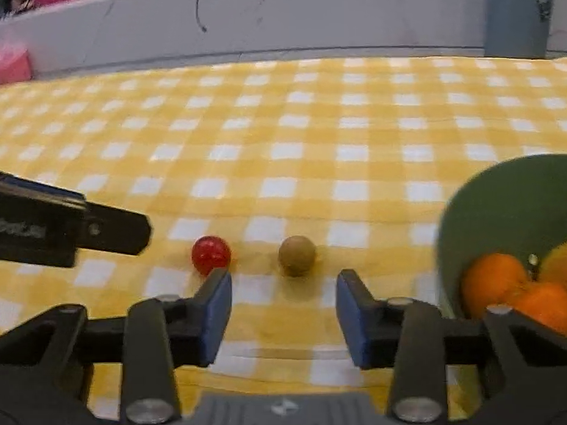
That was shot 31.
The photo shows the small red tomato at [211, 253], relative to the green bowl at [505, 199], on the left.
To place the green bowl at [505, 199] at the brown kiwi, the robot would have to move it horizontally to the left in the image.
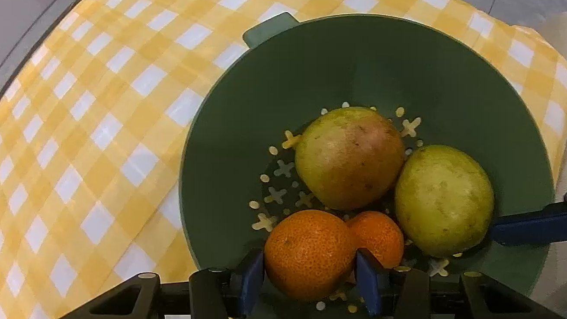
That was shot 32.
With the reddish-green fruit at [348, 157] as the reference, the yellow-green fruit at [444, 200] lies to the right in the picture.
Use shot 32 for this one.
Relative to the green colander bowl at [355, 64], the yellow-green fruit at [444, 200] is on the right in the image.
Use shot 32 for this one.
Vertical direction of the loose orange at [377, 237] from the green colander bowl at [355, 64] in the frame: down
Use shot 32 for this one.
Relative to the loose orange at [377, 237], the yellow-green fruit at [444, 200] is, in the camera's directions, 1.4 inches right, 0.8 inches up and 0.4 inches back.
